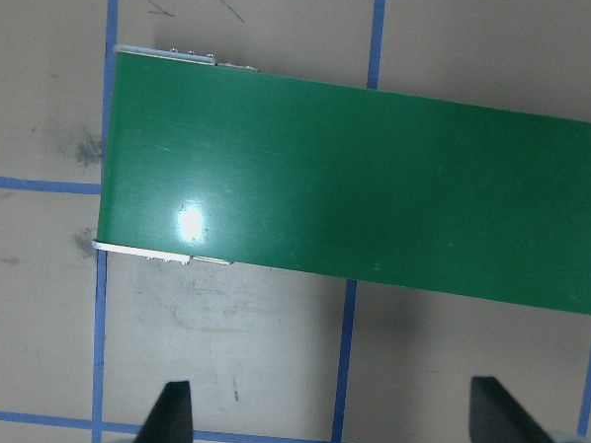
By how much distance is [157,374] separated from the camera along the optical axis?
45.0cm

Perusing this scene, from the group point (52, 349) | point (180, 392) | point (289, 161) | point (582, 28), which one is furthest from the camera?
point (52, 349)

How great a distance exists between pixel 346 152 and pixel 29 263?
1.061ft

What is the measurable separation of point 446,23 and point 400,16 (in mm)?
42

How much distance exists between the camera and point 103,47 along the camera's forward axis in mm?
420

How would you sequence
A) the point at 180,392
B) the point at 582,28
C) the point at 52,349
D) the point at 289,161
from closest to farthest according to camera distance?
the point at 180,392 < the point at 289,161 < the point at 582,28 < the point at 52,349

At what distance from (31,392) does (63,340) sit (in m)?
0.065

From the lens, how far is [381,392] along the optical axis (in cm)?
45.0

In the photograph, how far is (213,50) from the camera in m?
0.420

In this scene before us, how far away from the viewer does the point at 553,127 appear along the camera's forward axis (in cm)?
36.0

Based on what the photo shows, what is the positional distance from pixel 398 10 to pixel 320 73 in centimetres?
8.9

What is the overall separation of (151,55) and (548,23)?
0.349 metres

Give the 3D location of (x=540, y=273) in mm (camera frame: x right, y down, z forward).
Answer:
(199, 43, 372)

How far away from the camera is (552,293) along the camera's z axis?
0.373 meters

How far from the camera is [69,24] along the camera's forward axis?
1.373 feet

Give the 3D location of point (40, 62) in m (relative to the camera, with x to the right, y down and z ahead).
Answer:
(-0.237, -0.148, 0.422)

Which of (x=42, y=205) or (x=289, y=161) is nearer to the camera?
(x=289, y=161)

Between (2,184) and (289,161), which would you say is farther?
(2,184)

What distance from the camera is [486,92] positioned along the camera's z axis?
42.1 centimetres

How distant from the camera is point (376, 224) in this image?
0.367 m

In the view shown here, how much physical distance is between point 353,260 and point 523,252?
0.138 metres

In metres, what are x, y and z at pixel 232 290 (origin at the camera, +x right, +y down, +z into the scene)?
(-0.061, 0.067, 0.441)

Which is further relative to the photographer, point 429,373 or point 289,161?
point 429,373
